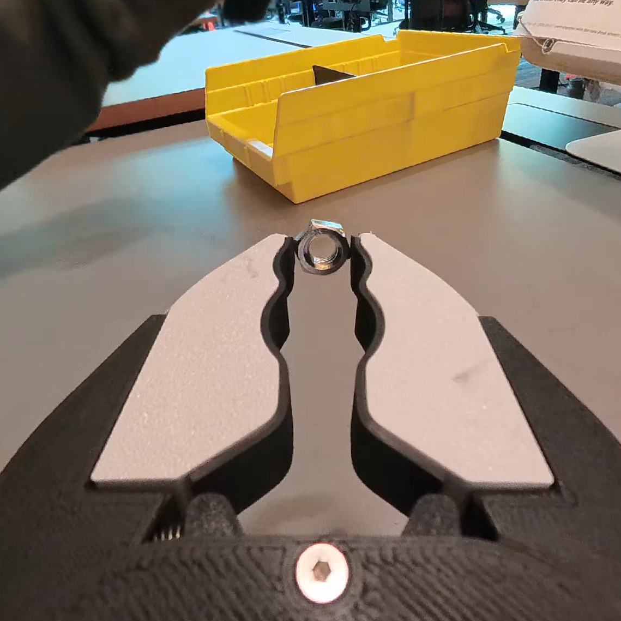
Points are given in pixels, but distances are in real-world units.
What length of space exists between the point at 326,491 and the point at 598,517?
141 mm

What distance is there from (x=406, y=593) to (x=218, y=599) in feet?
0.067

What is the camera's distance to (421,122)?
0.414 meters

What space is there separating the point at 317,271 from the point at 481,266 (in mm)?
201

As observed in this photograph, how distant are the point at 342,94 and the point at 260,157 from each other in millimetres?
90

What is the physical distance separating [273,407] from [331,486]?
130 mm

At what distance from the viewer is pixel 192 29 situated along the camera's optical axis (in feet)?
8.899

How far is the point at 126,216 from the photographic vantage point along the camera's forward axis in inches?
16.96

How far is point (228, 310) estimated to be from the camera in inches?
3.80

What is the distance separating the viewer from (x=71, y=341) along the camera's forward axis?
0.952 feet

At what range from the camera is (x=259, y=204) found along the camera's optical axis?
41.9cm

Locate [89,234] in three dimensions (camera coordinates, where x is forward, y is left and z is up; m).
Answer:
(0.411, 0.206, 0.073)

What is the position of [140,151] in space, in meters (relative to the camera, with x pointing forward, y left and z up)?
(0.599, 0.236, 0.224)

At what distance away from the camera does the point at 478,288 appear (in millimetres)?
280

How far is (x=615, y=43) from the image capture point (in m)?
0.299

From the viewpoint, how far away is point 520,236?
319 millimetres

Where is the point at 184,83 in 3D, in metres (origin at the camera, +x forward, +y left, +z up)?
(0.746, 0.222, 0.404)

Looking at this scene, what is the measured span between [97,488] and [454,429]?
2.13 inches
